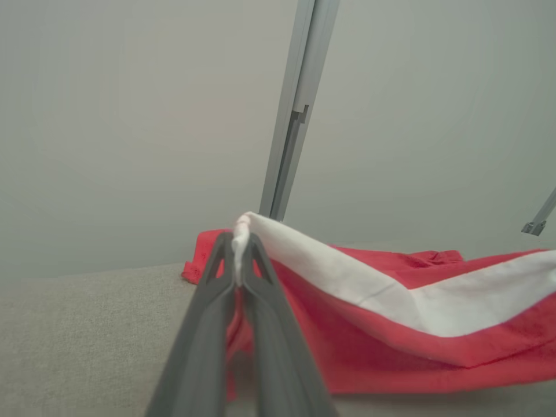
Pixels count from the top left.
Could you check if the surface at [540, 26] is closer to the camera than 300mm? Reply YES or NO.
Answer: NO
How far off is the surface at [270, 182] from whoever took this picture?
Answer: Roughly 575mm.
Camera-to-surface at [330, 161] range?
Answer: The surface at [330, 161] sits about 609mm away.
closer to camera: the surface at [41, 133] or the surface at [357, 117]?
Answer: The surface at [41, 133] is nearer the lens.
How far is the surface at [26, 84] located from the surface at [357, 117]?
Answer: Approximately 547mm.
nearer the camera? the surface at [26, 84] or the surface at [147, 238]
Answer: The surface at [26, 84] is the nearer one.
